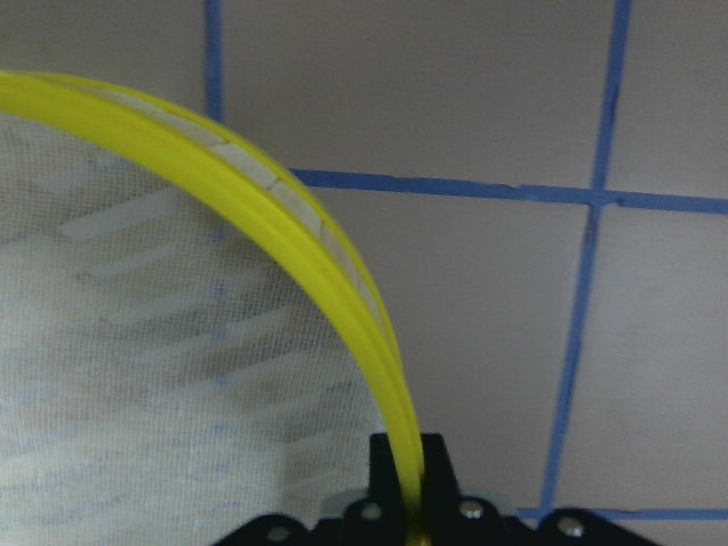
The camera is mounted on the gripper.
Compared with the spot at pixel 85,466, the spot at pixel 684,188 is farther from the lens by 6.5 inches.
Measured from the camera, the spot at pixel 220,432 is 6.7 inches away.
Of the spot at pixel 544,469 and the spot at pixel 59,465, the camera is farther from the spot at pixel 544,469.
Of the spot at pixel 63,261 and the spot at pixel 444,299, the one in front from the camera's view is the spot at pixel 63,261.
